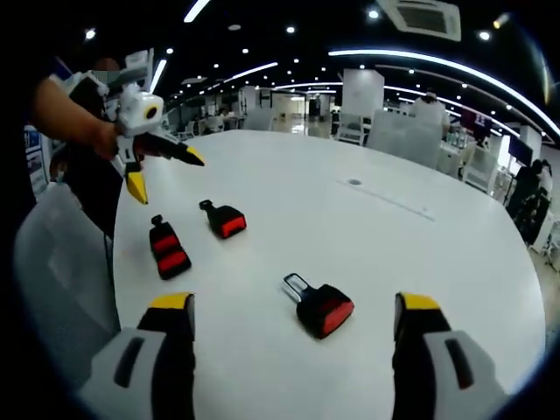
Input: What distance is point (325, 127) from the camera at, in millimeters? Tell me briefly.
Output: The range from the camera to point (325, 127) is 5230mm.
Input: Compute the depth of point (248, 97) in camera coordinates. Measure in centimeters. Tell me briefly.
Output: The estimated depth of point (248, 97) from the camera is 558.5cm.
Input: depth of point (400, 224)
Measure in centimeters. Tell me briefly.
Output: The distance between the lens and point (400, 224) is 33.1cm.
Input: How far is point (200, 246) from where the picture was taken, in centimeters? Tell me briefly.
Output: From the viewpoint of this photo, point (200, 246) is 27.9cm away.
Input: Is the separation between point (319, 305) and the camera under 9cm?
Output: No
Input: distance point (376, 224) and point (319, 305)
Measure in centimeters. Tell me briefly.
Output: Taking depth into account, point (376, 224) and point (319, 305) are 22.9cm apart.
